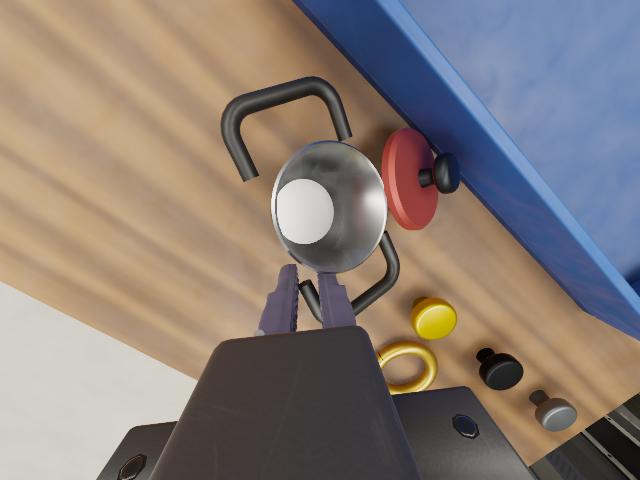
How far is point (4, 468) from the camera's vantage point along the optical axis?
136.3 centimetres

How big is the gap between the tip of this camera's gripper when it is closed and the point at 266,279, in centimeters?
7.6

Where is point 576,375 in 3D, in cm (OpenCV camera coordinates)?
(31.9, 16.8, 29.1)

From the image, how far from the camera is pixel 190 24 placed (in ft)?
0.539

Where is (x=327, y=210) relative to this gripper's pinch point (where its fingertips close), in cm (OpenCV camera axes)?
(1.5, -4.8, 2.9)

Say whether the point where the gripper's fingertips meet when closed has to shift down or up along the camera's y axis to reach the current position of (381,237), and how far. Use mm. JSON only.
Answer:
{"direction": "up", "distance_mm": 25}

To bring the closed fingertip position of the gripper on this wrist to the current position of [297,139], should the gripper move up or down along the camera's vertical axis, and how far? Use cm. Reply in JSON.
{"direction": "up", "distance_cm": 10.5}

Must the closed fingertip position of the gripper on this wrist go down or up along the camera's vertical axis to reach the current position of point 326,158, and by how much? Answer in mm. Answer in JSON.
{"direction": "up", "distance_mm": 77}

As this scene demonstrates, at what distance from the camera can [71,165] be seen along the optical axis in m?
0.187

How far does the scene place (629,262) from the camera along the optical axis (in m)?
0.231

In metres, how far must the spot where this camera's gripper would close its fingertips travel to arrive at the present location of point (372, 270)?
0.088

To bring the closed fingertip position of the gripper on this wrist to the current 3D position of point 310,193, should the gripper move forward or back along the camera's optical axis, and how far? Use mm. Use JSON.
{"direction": "forward", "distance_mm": 21}

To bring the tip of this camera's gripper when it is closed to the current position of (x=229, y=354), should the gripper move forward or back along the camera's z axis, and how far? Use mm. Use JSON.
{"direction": "back", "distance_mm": 123}

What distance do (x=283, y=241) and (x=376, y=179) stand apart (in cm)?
7.5

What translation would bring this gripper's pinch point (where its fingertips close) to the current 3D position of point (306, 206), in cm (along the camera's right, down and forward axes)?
(-0.2, -5.0, 2.0)

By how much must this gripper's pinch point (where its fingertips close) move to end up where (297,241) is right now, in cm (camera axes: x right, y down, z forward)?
(-0.9, -2.2, 1.9)

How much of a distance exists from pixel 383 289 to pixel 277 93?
0.470 feet

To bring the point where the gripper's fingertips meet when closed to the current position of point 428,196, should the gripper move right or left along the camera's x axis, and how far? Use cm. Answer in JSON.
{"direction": "right", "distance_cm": 9.2}

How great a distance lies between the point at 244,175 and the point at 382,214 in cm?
9.1

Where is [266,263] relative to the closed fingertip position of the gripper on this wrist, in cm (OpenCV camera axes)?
(-4.2, -0.1, 5.6)
